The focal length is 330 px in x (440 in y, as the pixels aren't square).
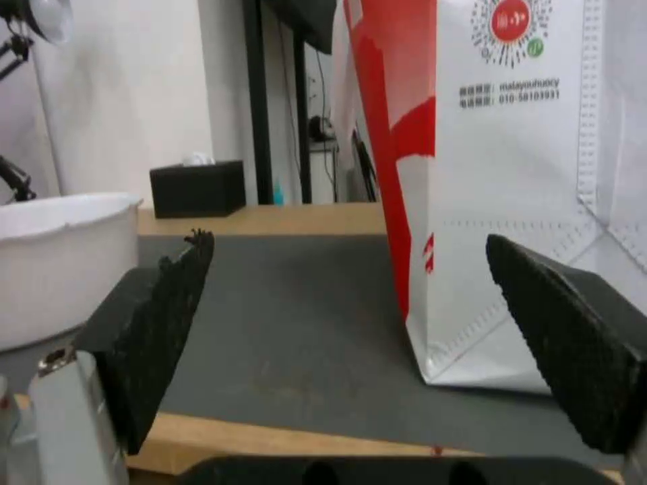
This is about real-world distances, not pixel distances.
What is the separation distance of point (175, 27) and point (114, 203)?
0.54 metres

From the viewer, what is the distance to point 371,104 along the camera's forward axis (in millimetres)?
272

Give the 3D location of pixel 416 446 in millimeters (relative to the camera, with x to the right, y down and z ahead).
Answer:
(62, 104, 219)

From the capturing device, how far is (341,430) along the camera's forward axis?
23.8 cm

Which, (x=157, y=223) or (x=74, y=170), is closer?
(x=157, y=223)

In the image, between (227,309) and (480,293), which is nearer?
(480,293)

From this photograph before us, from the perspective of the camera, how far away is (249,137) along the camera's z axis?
1.14 meters

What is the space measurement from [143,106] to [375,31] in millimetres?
891

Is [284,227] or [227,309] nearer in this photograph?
[227,309]

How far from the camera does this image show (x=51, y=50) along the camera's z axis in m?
0.94

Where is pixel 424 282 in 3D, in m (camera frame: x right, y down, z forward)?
(0.078, 0.024, 0.253)

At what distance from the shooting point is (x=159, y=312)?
0.09 metres

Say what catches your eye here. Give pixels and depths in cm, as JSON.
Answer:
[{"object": "takeout bag", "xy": [513, 168], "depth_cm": 21.9}, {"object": "white round bowl", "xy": [50, 259], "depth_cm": 33.2}]

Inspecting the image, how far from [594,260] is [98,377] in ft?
0.88

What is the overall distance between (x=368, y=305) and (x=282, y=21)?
3.759 feet

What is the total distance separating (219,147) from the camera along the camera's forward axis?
0.97m

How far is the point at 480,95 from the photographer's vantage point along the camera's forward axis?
0.719 feet

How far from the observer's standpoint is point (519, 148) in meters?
0.22
